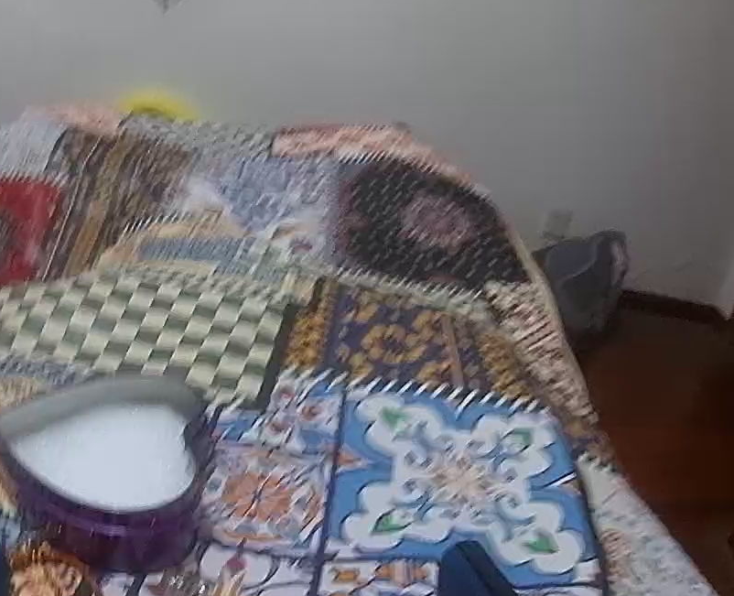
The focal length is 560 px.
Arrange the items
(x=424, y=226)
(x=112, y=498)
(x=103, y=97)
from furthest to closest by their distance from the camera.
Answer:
(x=103, y=97), (x=424, y=226), (x=112, y=498)

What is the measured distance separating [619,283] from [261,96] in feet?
3.62

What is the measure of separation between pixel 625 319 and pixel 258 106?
1.37m

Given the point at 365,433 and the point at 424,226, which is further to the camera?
the point at 424,226

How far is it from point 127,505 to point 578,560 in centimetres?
20.0

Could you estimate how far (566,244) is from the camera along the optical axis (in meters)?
1.59

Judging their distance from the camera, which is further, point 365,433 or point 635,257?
point 635,257

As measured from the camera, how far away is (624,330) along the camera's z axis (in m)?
1.79

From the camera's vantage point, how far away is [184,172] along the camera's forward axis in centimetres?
71.7

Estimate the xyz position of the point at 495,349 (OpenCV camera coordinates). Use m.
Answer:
(0.095, 0.034, 0.407)

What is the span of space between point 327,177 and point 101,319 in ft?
1.69

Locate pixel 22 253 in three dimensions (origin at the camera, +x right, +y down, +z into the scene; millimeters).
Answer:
(-397, -66, 578)

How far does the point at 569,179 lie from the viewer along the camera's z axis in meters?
1.67

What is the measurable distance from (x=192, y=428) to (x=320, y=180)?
0.60m

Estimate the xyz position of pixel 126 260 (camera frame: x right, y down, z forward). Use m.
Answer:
(-0.229, -0.041, 0.514)

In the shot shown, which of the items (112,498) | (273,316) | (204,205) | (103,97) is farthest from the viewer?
(103,97)

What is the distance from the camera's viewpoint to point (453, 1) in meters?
1.38

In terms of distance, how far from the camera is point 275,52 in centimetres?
139.4

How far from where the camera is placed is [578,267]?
4.917 feet

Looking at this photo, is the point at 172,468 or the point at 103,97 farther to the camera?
the point at 103,97

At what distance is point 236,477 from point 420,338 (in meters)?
0.19

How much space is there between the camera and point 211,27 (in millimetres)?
1333

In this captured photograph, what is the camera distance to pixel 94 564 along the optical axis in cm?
18.0
